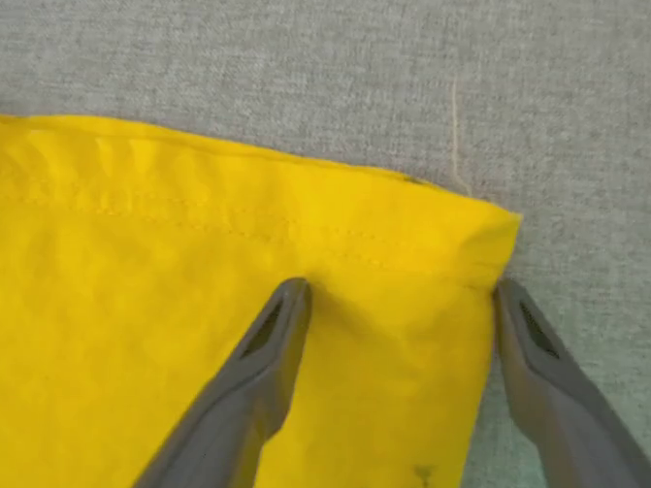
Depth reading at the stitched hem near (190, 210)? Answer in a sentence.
The range from the camera to the stitched hem near (190, 210) is 12 cm.
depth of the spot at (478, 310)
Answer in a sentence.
From the lens, the spot at (478, 310) is about 10 cm away.
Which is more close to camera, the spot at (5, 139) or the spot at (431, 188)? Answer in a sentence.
From the camera's viewpoint, the closer of the spot at (5, 139) and the spot at (431, 188) is the spot at (431, 188).
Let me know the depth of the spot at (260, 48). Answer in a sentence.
Relative to the camera, the spot at (260, 48) sits at a depth of 12 cm.
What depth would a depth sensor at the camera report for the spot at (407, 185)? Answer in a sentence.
Along the camera's viewing axis, the spot at (407, 185) is 11 cm out.
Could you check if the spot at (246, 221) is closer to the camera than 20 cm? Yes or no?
Yes
